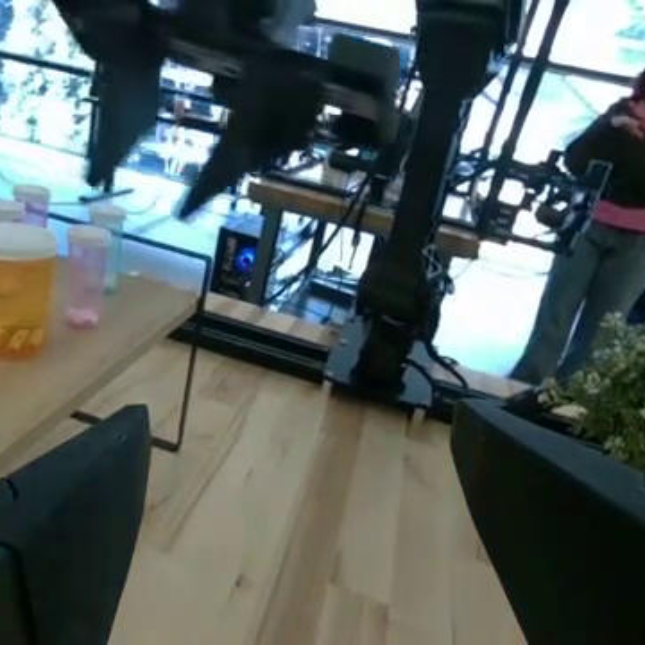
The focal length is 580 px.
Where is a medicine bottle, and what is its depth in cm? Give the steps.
Pixel: (13, 285)
Edges: (13, 221), (13, 359)
Apparent span = 359 - 221 = 138 px
Physical span ≈ 7.6 cm
Depth = focal length * physical span / apparent span = 580 * 7.6 / 138 = 31.9 cm
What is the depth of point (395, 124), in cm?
25.9
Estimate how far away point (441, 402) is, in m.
0.664
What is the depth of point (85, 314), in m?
0.375
